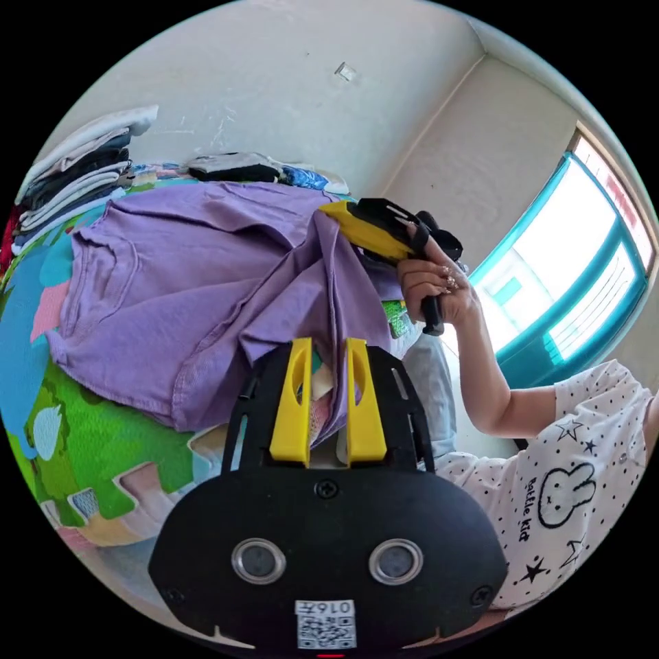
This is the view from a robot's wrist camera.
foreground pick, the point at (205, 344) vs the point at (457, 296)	The point at (205, 344).
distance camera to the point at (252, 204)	13.7 inches.
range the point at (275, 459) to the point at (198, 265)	9.2 inches.
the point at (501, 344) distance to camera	60.0 inches.
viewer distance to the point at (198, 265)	7.6 inches.
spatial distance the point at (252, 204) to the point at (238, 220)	5.5 inches.
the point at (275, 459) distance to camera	2.4 inches.
